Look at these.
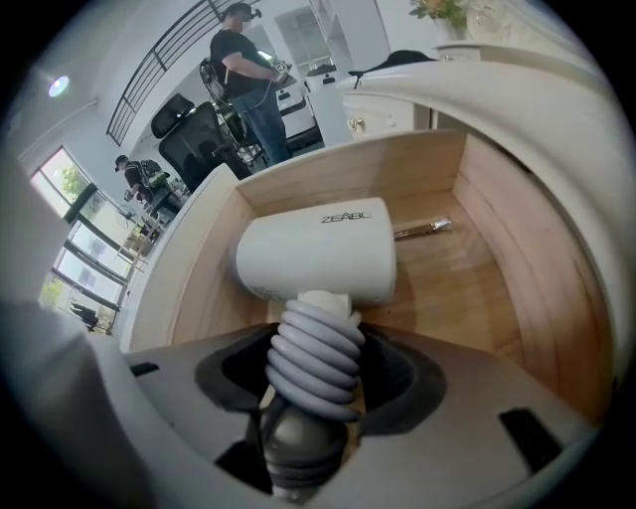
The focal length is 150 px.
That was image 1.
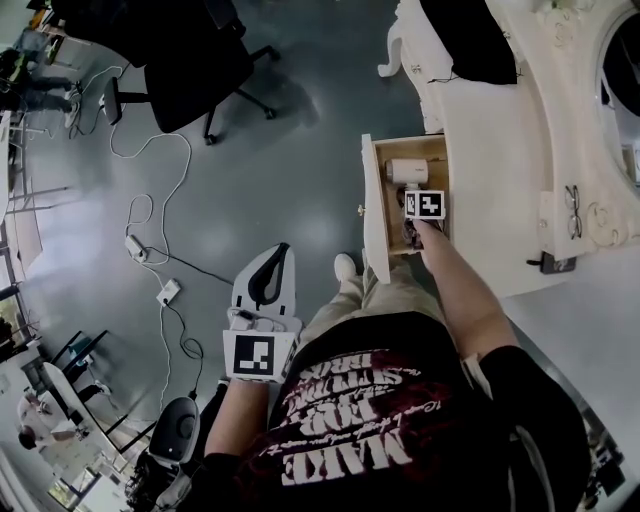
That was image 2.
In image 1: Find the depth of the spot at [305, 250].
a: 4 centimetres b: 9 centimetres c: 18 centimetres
b

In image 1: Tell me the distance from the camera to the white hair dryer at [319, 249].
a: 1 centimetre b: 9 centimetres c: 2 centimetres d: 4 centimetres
b

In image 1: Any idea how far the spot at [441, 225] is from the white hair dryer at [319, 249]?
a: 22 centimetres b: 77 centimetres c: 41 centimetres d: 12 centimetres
d

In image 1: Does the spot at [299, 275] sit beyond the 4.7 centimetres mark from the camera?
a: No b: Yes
b

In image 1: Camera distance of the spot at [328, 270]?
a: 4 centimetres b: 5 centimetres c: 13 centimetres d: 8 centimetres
d

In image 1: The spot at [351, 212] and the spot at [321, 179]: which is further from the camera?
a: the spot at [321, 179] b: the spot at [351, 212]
a

